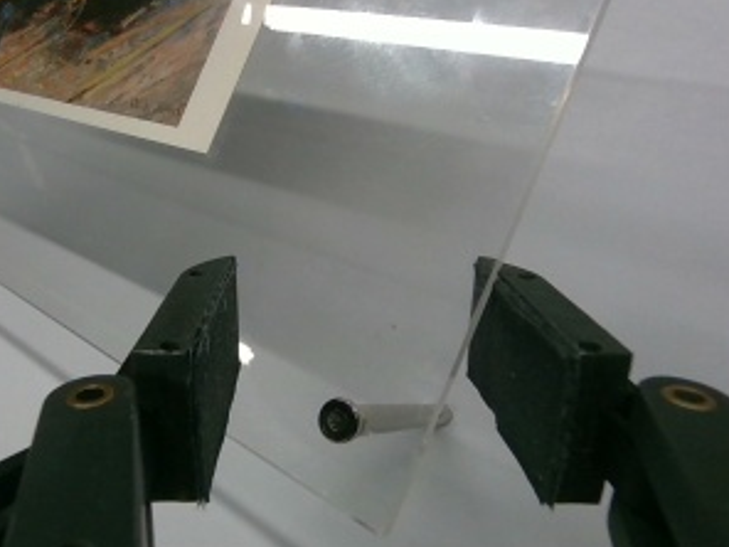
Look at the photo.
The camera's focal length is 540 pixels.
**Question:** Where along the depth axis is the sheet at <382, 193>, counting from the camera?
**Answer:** 20.1 centimeters

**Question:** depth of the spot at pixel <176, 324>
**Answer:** 7.6 centimeters

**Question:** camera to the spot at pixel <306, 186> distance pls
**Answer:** 20.8 centimeters

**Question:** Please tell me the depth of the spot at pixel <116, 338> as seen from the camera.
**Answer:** 19.1 centimeters

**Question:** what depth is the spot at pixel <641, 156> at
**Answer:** 20.0 centimeters

